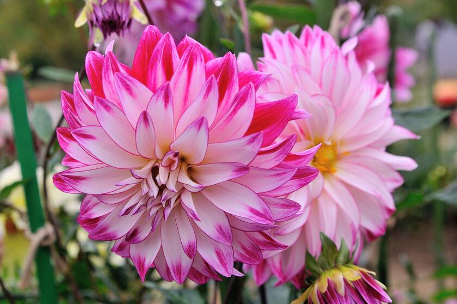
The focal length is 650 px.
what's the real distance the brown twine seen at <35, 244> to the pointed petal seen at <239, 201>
about 200 mm
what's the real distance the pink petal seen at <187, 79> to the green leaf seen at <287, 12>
about 209 mm
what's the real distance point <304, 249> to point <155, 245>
about 90 mm
